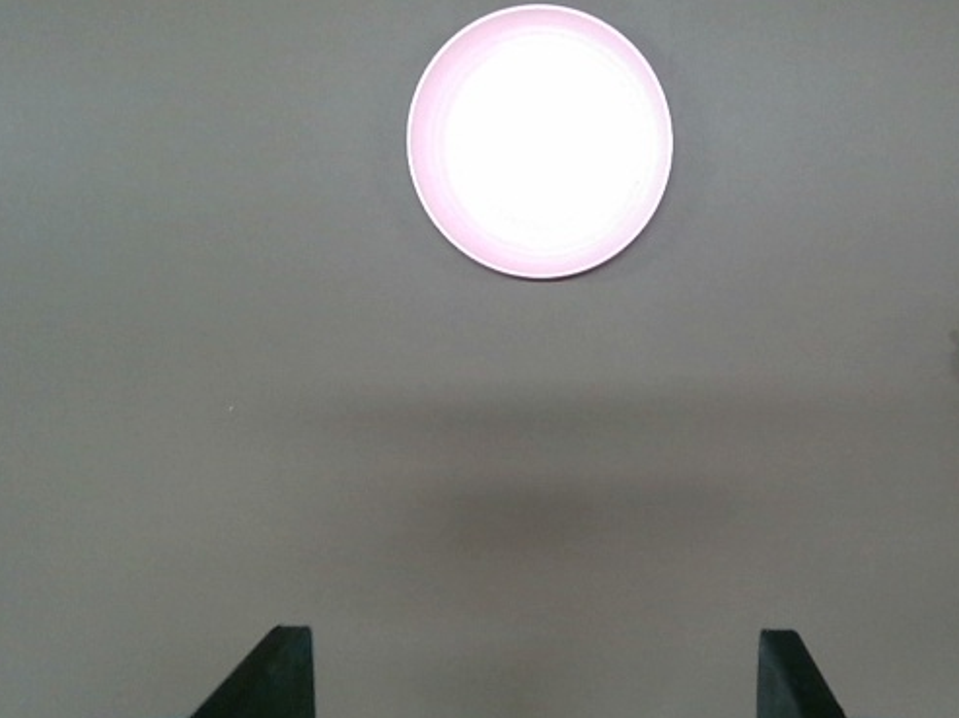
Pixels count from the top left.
Does the pink plate located at [537, 123] surpass 0.3 m in width? (yes/no)
=> no
What's the camera depth reading for the pink plate located at [537, 123]?
=> 0.572 m
